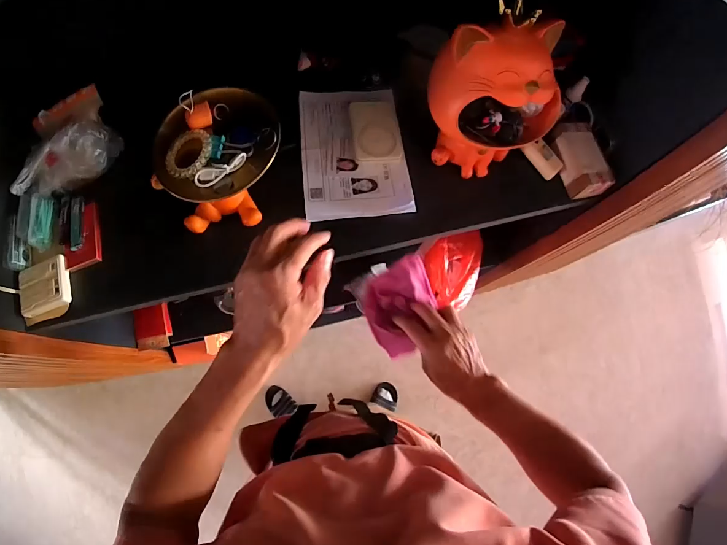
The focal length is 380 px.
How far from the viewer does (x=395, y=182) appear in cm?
51.1

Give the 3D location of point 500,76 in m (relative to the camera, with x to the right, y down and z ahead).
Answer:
(0.146, -0.203, 0.337)

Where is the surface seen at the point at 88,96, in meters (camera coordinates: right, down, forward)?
(-0.433, -0.276, 0.429)

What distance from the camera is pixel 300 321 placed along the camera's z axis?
13.88 inches

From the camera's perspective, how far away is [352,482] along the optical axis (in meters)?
0.335

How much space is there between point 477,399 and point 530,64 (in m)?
0.405

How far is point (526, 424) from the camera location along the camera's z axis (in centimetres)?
40.8

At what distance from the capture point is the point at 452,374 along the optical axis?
464 mm

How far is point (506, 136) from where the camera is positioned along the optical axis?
42.6 cm

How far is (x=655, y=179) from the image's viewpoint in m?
0.445

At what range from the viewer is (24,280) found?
40.3 centimetres

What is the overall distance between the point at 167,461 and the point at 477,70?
1.670 ft

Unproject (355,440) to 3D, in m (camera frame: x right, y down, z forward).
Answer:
(-0.008, 0.197, 0.412)

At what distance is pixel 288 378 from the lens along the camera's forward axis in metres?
1.380

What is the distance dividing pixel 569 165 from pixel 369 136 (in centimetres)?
31.9

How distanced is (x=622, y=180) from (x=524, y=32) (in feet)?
1.048

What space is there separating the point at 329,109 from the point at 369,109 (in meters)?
0.066
